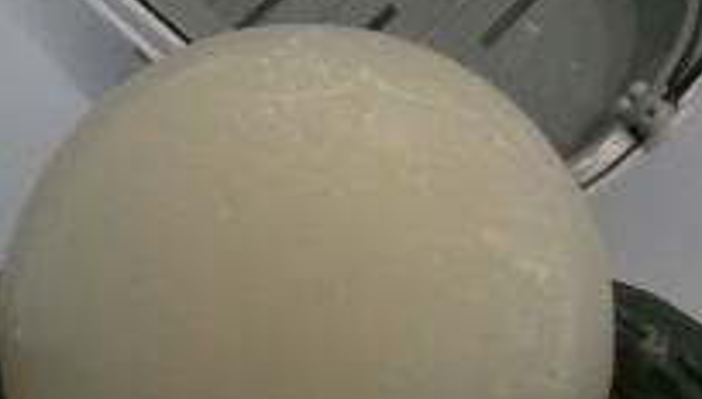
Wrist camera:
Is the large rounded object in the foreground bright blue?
No, it is cream-white.
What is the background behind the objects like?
The background is a plain, pale bluish-grey surface.
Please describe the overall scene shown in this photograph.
A large, smooth, rounded object fills most of the view, with faint lighter marks on its surface. Behind it is a grey item with dark slots and a curved rim, set against a pale background. A dark green, rounded shape is partly visible at the lower right.
how far is it pixel (x=259, y=239) to the cream-white ball located at (x=301, y=321)
0.9 cm
quick q: the cream-white ball located at (x=301, y=321) under 10 cm from the cam? Write 1 for yes and 0 for no.
1
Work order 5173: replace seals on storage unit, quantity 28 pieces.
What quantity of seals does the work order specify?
The work order specifies a quantity of 28 pieces.
does pixel (x=700, y=25) sit further than 20 cm away from the lens
Write 1 for yes and 0 for no.
0
